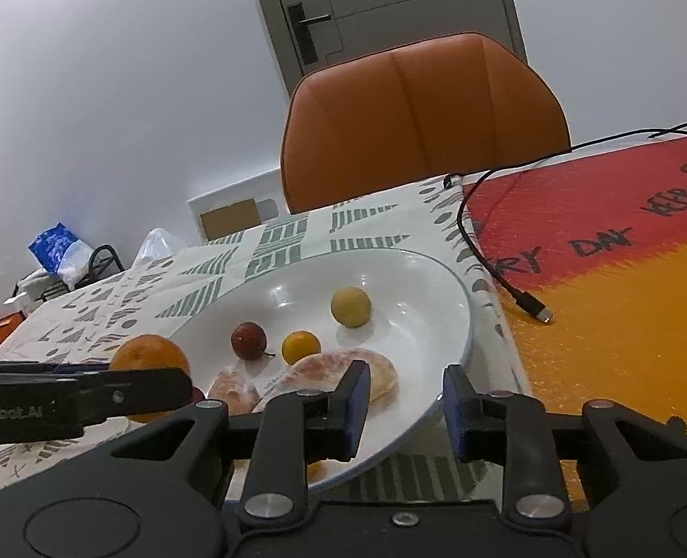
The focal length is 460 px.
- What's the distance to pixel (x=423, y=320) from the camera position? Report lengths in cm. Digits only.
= 27
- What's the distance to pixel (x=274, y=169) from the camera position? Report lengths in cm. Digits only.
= 177
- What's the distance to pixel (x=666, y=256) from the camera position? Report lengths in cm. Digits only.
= 27
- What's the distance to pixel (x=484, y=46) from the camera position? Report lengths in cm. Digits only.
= 71
